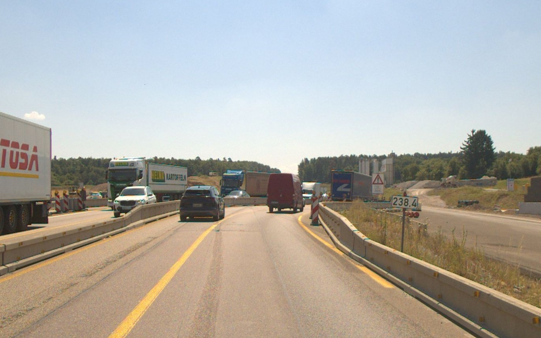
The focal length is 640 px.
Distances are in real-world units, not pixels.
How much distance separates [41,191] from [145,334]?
20907mm

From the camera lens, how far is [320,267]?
12.6 m

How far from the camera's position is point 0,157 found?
2136 centimetres

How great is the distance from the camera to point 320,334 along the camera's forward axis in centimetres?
673

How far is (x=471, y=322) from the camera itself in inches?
285

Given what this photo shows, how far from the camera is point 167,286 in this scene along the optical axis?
9.82 m

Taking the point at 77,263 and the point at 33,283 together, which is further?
the point at 77,263

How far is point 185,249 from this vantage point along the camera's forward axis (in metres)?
15.6

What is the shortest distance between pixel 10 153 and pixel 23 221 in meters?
2.97

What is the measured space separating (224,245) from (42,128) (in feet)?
41.0

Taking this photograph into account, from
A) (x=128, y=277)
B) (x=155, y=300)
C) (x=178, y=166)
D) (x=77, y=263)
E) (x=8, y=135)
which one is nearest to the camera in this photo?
(x=155, y=300)

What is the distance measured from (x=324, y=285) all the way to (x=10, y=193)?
51.5 ft

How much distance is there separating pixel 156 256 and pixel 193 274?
3.25 meters

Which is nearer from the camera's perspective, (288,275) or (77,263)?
(288,275)

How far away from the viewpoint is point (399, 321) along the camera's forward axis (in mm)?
7525

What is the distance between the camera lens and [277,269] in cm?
1205

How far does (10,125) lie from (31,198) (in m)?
3.27

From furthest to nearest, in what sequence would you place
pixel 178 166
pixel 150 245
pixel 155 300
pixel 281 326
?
pixel 178 166 → pixel 150 245 → pixel 155 300 → pixel 281 326

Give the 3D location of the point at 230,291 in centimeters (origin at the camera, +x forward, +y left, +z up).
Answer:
(944, 60, -173)

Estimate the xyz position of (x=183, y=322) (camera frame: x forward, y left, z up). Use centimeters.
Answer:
(727, 99, -168)

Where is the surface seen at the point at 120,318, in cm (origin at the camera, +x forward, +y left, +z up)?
(735, 174, -165)

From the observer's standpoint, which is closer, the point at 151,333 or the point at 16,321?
the point at 151,333

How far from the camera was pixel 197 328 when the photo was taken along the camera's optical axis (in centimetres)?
683
